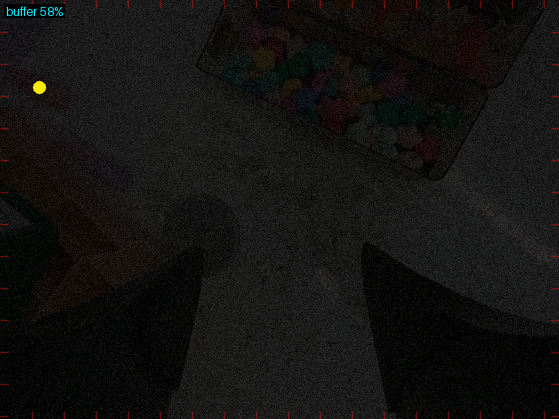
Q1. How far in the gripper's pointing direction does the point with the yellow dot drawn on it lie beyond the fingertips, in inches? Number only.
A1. 11.0

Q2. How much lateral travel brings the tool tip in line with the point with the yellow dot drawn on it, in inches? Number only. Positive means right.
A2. -11.1

